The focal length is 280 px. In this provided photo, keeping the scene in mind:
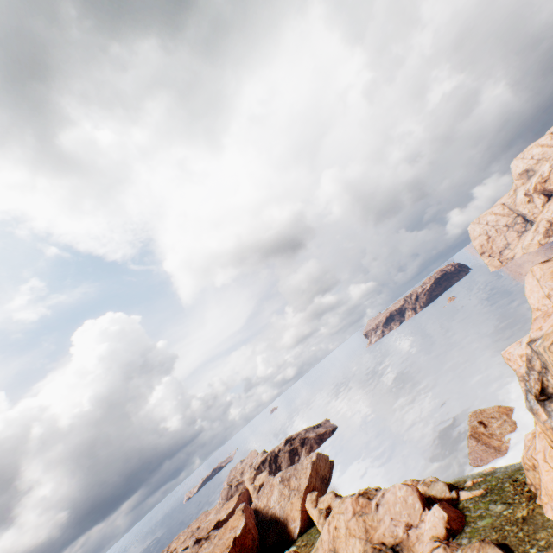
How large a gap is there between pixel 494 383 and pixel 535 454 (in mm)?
39015

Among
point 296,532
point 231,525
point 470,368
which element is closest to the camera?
point 296,532

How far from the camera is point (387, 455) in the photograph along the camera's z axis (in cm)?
6812

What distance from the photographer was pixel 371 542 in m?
36.9

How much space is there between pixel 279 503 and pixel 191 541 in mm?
25182

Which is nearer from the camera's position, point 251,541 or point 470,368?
point 251,541

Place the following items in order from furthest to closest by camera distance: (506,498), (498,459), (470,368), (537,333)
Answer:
1. (470,368)
2. (498,459)
3. (506,498)
4. (537,333)

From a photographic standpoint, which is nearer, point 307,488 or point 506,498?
point 506,498

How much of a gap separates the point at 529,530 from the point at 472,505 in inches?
394

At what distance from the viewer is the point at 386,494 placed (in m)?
41.5

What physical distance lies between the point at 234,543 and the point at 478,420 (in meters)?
56.2

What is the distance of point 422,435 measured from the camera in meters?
64.9

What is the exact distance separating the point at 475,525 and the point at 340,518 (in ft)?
61.6

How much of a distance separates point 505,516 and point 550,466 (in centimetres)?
914

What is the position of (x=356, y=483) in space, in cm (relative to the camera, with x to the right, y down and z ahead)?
(1946, 5038, 6731)

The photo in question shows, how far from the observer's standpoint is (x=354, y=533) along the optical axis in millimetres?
39781

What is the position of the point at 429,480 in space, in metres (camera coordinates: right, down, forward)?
(25.03, 33.35, 45.12)

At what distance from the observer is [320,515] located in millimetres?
58469

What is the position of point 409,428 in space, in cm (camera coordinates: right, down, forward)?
(3463, 3959, 7219)

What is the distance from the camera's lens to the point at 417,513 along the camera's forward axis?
37.7m

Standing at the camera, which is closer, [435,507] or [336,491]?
[435,507]

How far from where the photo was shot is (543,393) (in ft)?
61.5

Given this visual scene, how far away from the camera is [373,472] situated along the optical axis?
66188mm
